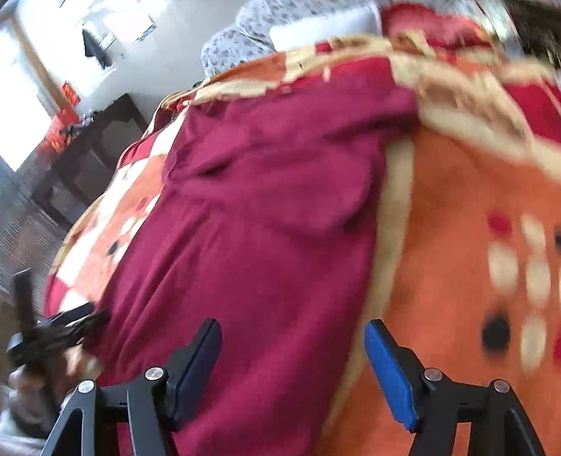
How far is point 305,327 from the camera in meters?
0.165

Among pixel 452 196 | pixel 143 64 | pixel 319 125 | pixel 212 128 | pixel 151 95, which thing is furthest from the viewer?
pixel 151 95

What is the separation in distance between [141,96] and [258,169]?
190.4 cm

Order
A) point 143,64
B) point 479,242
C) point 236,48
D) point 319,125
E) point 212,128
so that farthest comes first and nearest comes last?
point 143,64
point 236,48
point 212,128
point 319,125
point 479,242

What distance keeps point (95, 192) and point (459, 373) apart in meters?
2.816

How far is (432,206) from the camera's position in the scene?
0.201 metres

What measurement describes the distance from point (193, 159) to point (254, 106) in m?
0.135

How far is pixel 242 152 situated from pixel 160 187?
0.222 m

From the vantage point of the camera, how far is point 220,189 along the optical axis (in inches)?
11.44

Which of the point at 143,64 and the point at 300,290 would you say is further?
the point at 143,64

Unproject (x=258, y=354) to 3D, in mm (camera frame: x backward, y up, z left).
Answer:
(-172, -93, 17)

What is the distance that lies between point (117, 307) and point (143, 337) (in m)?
0.109

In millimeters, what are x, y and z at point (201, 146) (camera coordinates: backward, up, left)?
(-376, 130, 125)

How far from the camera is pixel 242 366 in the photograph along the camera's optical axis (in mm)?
169

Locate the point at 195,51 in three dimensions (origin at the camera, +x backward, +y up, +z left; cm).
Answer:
(-121.7, 108.4, 52.1)

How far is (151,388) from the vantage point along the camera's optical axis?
61 mm

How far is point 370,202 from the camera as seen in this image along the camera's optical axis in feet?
0.678

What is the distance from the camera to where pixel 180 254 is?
275 mm

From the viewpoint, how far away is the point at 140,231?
35.9cm

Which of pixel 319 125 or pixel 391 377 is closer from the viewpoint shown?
pixel 391 377

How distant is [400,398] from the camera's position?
62 mm

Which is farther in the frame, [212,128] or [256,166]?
[212,128]

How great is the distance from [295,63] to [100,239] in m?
0.588
